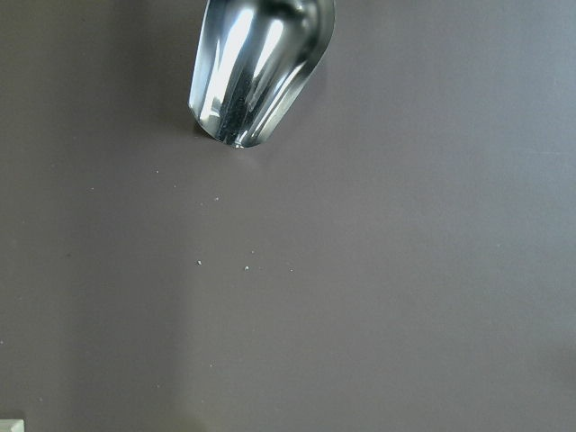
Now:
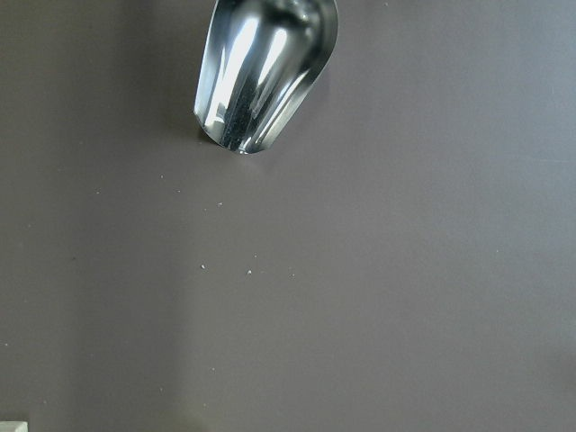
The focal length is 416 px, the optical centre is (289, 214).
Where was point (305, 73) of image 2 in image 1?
[302, 65]
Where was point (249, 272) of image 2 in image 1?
[247, 267]
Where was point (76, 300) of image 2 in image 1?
[71, 297]
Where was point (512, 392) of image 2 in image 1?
[513, 388]
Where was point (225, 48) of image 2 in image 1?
[220, 40]
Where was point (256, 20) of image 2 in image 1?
[251, 11]
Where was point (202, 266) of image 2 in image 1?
[199, 262]
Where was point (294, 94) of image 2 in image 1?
[291, 87]
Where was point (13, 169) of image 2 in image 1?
[7, 165]
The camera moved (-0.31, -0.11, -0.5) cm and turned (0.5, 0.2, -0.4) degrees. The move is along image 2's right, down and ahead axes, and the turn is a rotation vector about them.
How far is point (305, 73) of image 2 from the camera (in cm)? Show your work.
In image 1: (302, 65)
Lens distortion: small
With the camera's turn undone = (302, 65) rotated by (-0.5, -0.2, 0.4) degrees = (302, 69)
Parallax in y = 69 − 73 = -4 px, too small to triangulate
Depth by eye ≈ 33.0 cm
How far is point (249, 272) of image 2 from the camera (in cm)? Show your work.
In image 1: (247, 267)
Lens distortion: small
With the camera's turn undone = (247, 267) rotated by (-0.5, -0.2, 0.4) degrees = (245, 270)
Parallax in x = 245 − 249 = -4 px, too small to triangulate
Depth by eye ≈ 35.6 cm
